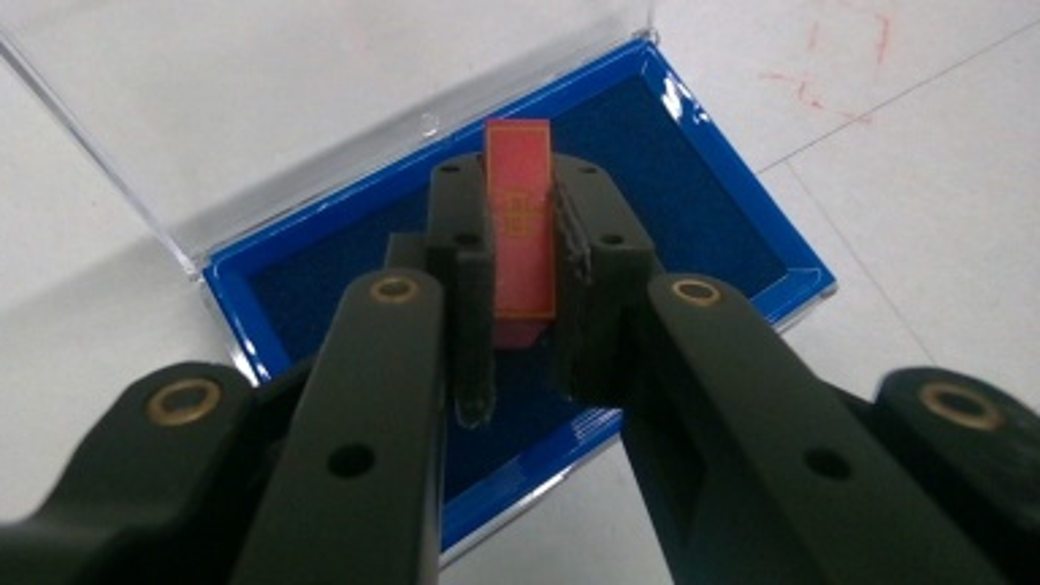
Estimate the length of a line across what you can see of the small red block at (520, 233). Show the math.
Physical size: about 4.2 cm
Edge pixels: (516, 119), (524, 347)
Size in pixels = sqrt((524 - 516)^2 + (347 - 119)^2) = 228 px
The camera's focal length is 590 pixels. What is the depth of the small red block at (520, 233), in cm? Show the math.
Depth = focal length * physical size / size in pixels = 590 * 4.2 / 228 = 10.9 cm
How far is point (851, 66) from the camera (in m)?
0.187
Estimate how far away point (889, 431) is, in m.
0.063
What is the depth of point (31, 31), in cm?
16.6
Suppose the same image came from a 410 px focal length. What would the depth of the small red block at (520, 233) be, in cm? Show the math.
Depth = focal length * physical size / size in pixels = 410 * 4.2 / 228 = 7.6 cm
